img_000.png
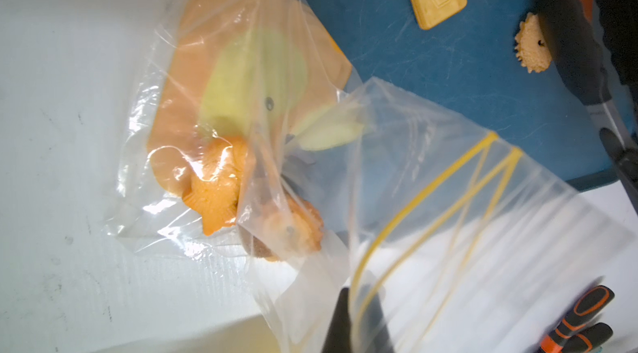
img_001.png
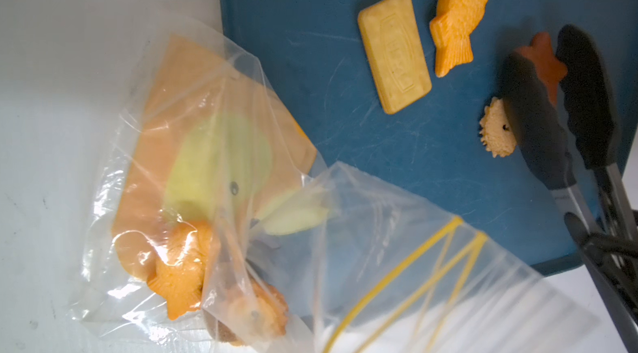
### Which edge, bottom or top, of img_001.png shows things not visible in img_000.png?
top

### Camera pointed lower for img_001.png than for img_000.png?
no

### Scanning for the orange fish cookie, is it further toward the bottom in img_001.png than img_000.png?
yes

